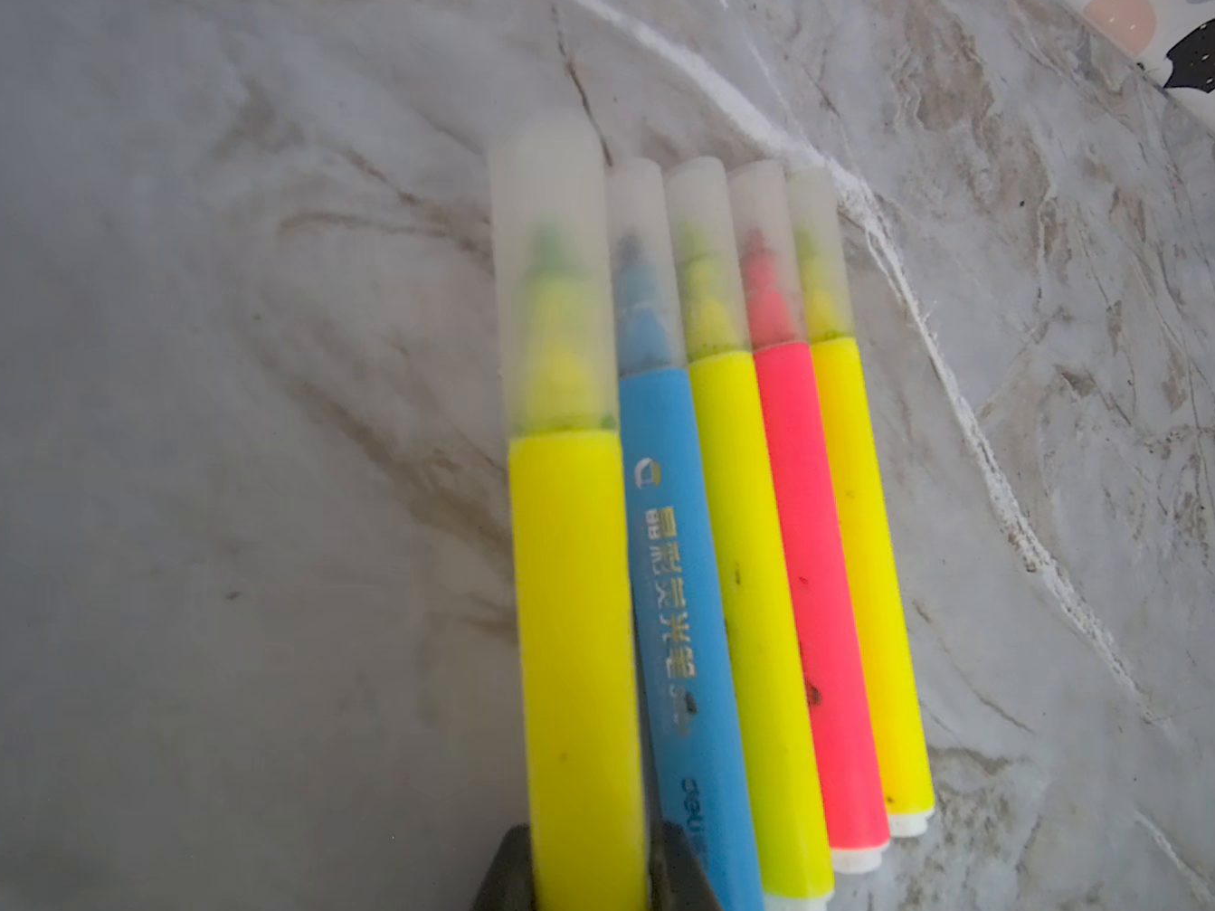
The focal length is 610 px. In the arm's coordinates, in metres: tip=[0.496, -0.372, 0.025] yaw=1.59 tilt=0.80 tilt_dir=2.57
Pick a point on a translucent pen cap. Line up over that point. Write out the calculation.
Translucent pen cap: pixel (772, 272)
Going straight down, the gripper lands at: (569, 851)
Offset right in the picture ≈ 0.037 m
Offset up in the picture ≈ 0.100 m
Picture right, in the arm's axes = (cos(yaw), sin(yaw)) = (cos(1.59), sin(1.59)) = (-0.019, 1.000)
Picture up, in the arm's axes = (-sin(yaw), cos(yaw)) = (-1.000, -0.019)
Move = offset right × picture right + offset up × picture up = 0.037 × (-0.019, 1.000) + 0.100 × (-1.000, -0.019) = (-0.101, 0.035) m
New position = tip + move = (0.496, -0.372) + (-0.101, 0.035) = (0.395, -0.337) m
Distance to move = √((-0.101)² + 0.035²) = 0.107 m
Already lined up (within 0.02 m)? 0.107 ≥ 0.02, so no
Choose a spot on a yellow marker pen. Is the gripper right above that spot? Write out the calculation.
Yellow marker pen: pixel (585, 728)
Going straight down, the gripper lands at: (569, 851)
Offset right in the picture ≈ -0.014 m (measured in the arm's xy plane; from this camera angle, the point appears right of the landing spot)
Offset up in the picture ≈ 0.023 m
Picture right, in the arm's axes = (cos(yaw), sin(yaw)) = (cos(1.59), sin(1.59)) = (-0.019, 1.000)
Picture up, in the arm's axes = (-sin(yaw), cos(yaw)) = (-1.000, -0.019)
Move = offset right × picture right + offset up × picture up = -0.014 × (-0.019, 1.000) + 0.023 × (-1.000, -0.019) = (-0.023, -0.014) m
New position = tip + move = (0.496, -0.372) + (-0.023, -0.014) = (0.473, -0.386) m
Distance to move = √((-0.023)² + (-0.014)²) = 0.027 m
Lined up (within 0.02 m)? 0.027 ≥ 0.02, so no
